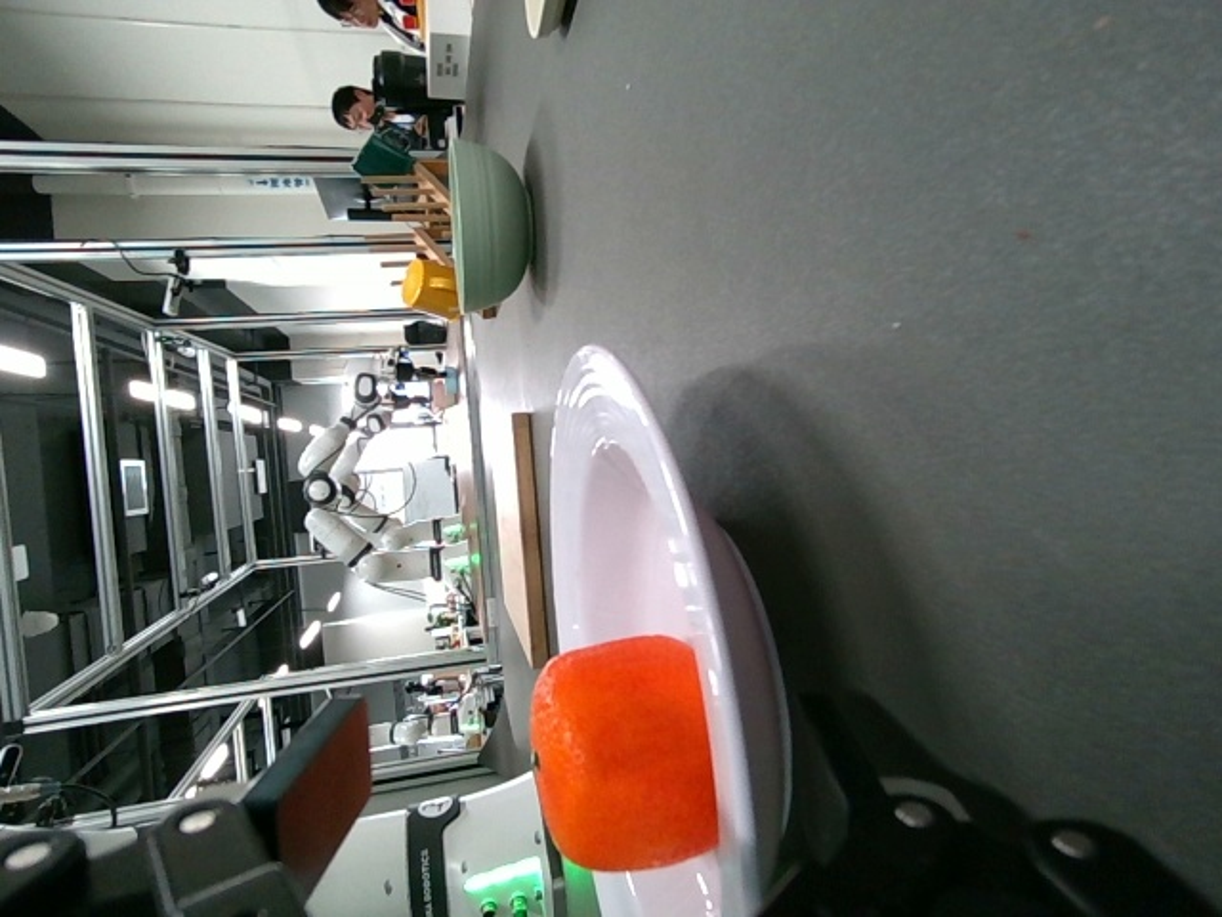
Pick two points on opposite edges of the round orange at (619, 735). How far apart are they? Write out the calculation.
True span ≈ 5.4 cm
Opposite edges: (608, 642), (637, 869)
Apparent span = √((637 − 608)² + (869 − 642)²) = 229 px
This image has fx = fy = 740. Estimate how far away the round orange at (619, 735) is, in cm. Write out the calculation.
Distance from the camera = focal length × true span ÷ apparent span = 740 × 5.4 ÷ 229 = 17.4 cm
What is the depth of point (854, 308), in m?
0.15
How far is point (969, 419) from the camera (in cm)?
11.8
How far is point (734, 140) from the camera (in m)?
0.20
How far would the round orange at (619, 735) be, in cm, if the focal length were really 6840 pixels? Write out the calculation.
Distance from the camera = focal length × true span ÷ apparent span = 6840 × 5.4 ÷ 229 = 161.3 cm
